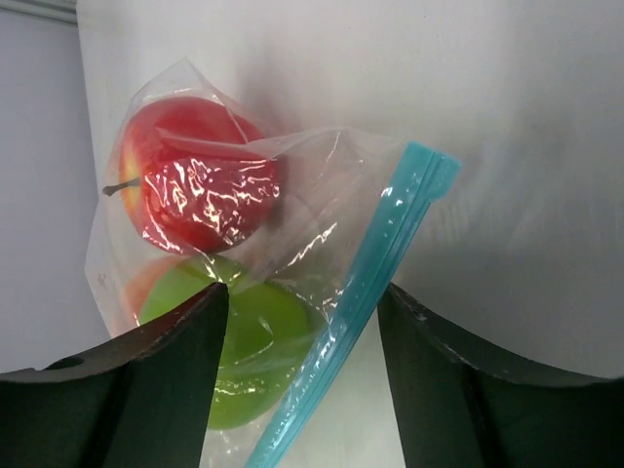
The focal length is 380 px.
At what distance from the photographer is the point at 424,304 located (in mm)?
143

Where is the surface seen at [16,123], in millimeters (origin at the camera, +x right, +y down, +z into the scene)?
(-496, -191, 633)

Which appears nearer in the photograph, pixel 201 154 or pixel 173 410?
pixel 173 410

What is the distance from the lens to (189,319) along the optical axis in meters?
0.10

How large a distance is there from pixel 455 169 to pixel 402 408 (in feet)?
0.26

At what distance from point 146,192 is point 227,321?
0.236 feet

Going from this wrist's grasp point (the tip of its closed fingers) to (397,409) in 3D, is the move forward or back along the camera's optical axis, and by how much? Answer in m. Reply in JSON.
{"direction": "back", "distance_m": 0.028}

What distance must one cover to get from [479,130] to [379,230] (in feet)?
0.15

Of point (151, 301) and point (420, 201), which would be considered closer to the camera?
point (420, 201)

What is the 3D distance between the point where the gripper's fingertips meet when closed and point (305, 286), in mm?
29

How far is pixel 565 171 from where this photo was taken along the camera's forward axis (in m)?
0.10

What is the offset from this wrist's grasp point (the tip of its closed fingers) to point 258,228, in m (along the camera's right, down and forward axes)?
(-0.022, -0.024, 0.037)

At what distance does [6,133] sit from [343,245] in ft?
2.34

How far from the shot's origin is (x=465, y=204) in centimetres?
12.6

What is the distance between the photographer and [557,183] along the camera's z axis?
0.341ft

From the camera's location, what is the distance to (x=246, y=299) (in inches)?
6.04

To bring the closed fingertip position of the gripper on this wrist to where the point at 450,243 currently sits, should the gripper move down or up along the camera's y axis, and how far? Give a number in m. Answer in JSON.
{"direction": "up", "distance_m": 0.018}

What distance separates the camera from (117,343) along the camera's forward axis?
0.09m

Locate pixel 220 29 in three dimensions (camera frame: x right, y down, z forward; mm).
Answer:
(-60, -136, 249)

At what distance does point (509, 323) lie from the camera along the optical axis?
118mm

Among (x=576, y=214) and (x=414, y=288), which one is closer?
(x=576, y=214)

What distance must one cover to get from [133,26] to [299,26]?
0.31 m

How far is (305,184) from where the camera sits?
0.617ft

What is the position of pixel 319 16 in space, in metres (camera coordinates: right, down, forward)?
(0.003, -0.101, 0.173)

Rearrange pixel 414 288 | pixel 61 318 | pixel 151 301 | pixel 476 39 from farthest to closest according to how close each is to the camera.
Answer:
1. pixel 61 318
2. pixel 151 301
3. pixel 414 288
4. pixel 476 39

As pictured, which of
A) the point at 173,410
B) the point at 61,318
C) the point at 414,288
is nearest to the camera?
the point at 173,410

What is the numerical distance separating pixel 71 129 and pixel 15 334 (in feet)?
1.20
